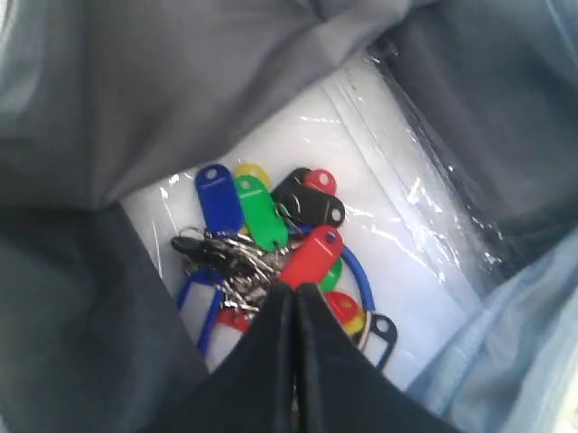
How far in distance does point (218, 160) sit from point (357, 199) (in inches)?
3.63

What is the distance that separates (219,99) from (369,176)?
115 millimetres

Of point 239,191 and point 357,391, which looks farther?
point 239,191

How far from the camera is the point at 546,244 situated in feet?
0.890

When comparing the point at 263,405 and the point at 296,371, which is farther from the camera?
the point at 296,371

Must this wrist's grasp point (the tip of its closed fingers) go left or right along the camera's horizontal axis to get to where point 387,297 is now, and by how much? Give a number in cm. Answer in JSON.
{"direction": "right", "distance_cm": 5.8}

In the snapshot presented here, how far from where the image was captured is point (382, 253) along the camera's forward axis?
27.6cm

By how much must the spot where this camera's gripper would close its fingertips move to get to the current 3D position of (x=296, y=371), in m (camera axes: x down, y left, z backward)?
(0.005, 0.000, 0.024)

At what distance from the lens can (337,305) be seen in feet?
0.827

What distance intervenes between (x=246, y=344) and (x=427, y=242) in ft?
0.733

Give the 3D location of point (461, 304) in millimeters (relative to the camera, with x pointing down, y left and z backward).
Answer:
(66, -107, -275)

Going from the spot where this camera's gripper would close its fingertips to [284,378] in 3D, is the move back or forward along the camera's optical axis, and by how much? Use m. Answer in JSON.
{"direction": "back", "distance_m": 0.045}

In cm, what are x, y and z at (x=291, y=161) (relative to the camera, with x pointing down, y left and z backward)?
(-2.2, -0.3, -28.6)

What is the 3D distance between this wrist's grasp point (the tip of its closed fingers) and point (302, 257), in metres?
0.132

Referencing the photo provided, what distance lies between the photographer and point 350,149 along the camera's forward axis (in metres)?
0.302

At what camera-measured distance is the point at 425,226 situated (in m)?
0.290

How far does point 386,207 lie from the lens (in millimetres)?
290

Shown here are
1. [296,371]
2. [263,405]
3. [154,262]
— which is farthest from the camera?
[154,262]

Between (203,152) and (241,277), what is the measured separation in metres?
0.074

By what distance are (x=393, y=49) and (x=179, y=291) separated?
0.713ft

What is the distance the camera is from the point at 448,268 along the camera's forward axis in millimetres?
283

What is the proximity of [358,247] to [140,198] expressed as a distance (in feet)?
0.434

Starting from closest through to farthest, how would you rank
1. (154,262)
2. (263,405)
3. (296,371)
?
(263,405) → (296,371) → (154,262)

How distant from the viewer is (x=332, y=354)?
0.265ft

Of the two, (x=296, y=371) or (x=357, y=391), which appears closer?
(x=357, y=391)

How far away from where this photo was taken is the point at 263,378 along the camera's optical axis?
2.89 inches

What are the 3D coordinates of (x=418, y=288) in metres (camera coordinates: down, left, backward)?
(0.056, -0.080, -0.273)
